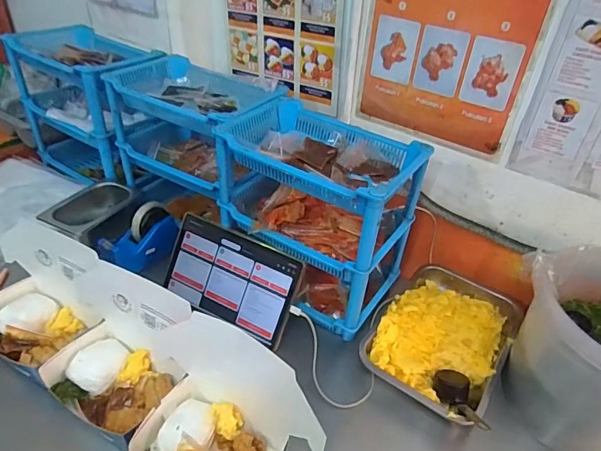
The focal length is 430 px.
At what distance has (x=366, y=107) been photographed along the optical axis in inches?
33.23

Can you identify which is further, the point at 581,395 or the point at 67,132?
the point at 67,132

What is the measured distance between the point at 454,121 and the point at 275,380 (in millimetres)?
528

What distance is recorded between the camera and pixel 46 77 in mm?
1351

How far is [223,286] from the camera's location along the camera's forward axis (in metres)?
0.775

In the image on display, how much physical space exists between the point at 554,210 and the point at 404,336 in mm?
340

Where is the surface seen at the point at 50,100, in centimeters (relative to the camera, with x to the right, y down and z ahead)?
(-71.6, -35.8, 127.0)

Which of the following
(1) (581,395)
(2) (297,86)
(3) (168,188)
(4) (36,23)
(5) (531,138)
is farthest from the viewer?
(4) (36,23)

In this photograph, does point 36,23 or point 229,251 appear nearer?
point 229,251

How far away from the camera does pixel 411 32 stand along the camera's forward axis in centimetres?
73.1

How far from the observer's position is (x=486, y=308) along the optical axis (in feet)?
2.499

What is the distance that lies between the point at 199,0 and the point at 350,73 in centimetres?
38.4

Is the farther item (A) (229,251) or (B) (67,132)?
(B) (67,132)

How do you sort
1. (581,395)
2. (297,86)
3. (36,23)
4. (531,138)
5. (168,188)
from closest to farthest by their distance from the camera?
(581,395)
(531,138)
(297,86)
(168,188)
(36,23)

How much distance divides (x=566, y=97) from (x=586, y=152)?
3.71 inches

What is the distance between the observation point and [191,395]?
62.6 centimetres

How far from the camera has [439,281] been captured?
2.829 feet

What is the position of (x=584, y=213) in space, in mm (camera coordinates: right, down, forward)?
(473, -20, 691)

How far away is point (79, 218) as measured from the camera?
3.022ft

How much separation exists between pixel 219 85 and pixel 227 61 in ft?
0.596

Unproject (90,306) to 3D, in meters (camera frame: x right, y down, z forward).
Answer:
(-0.338, 0.131, 0.708)

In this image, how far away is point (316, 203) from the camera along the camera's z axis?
2.613ft

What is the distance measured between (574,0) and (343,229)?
46.8 cm
